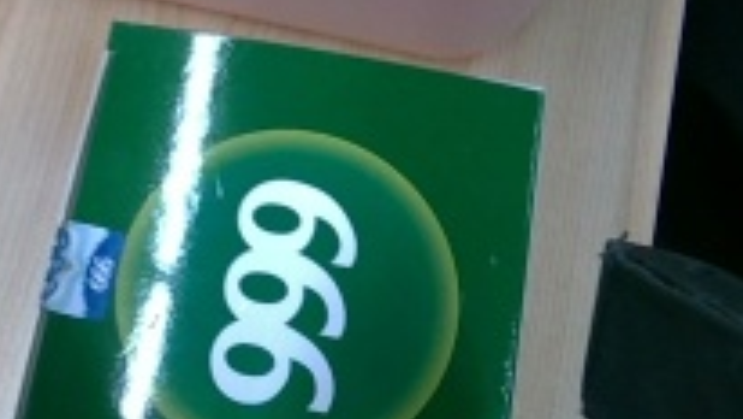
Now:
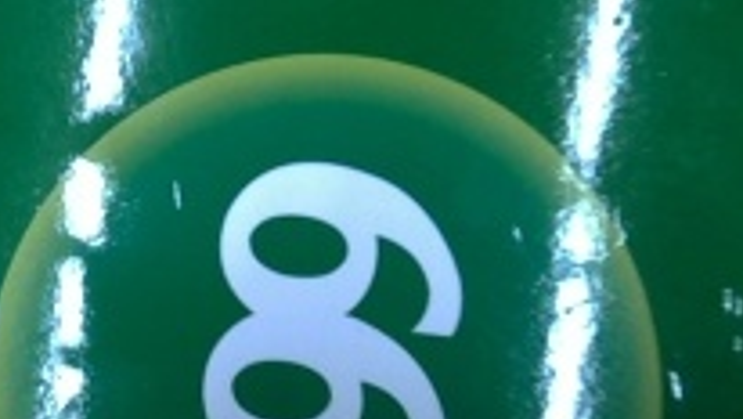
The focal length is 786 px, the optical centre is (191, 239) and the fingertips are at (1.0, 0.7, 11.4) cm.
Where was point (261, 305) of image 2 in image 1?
[256, 245]
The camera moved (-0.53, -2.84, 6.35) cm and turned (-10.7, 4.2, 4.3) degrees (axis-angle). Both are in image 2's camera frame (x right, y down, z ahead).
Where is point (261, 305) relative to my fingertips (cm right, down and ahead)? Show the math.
Match in image 1: (256, 245)
Lens distortion: small
With the camera's turn undone = (256, 245) rotated by (10.7, -4.2, -4.3) degrees = (193, 94)
Parallax in y = 94 - 305 = -211 px
Pixels from centre = 94 - 239 = -145 px
Depth = (focal length * move down - pixels from centre * move ahead) / parallax = (786 * (-2.84) - (-145) * 6.35) / (-211) = (-2232.24 - (-920.75)) / (-211) = -1311.49 / (-211) = 6.2 cm
Right of the camera = (x - centre x) * depth / focal length = (261 - 191) * 6.2 / 786 = 0.6 cm
Down from the camera = (y - centre y) * depth / focal length = (305 - 239) * 6.2 / 786 = 0.5 cm
From the fingertips = (right, down, depth) - fingertips = (0.6, 0.5, 6.2) - (1.0, 0.7, 11.4) = (-0.4, -0.2, -5.2) cm
Between the fingers? maybe
